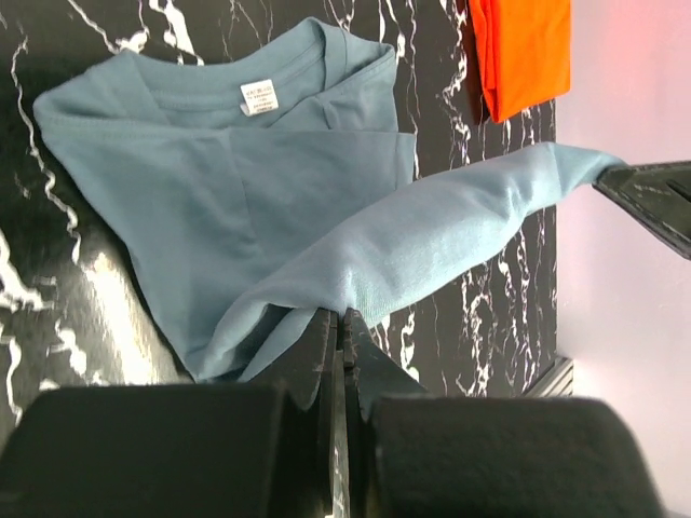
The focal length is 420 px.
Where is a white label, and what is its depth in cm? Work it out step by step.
Position in the image: (260, 94)
Edges: (254, 83), (261, 112)
Size in pixels = √((261 − 254)² + (112 − 83)²) = 30 px
True size ≈ 2.1 cm
Depth = focal length × true size / size in pixels = 420 × 2.1 / 30 = 29.4 cm
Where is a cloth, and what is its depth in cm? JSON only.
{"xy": [255, 221], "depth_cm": 31.1}
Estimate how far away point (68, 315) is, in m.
0.25
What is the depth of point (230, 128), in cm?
29.4
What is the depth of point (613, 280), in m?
0.71
